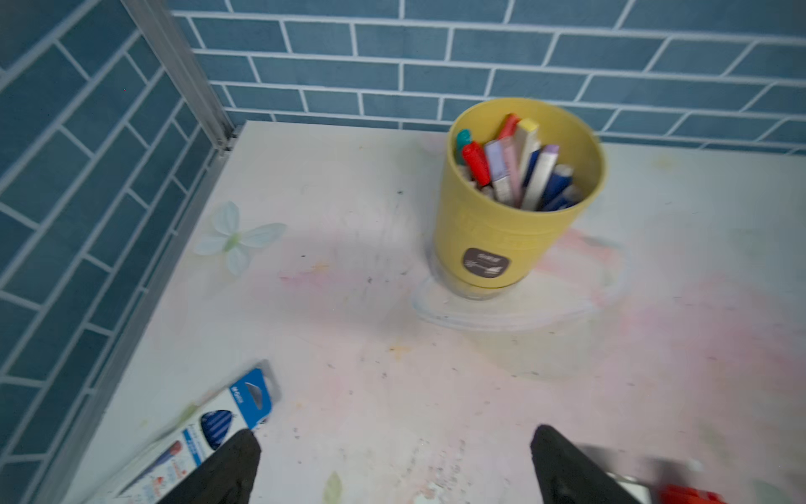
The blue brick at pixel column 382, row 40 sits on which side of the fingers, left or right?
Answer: left
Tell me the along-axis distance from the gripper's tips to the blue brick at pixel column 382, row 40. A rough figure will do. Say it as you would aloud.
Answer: forty centimetres
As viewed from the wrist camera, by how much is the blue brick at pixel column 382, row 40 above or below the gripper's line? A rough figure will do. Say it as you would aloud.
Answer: up by seventeen centimetres
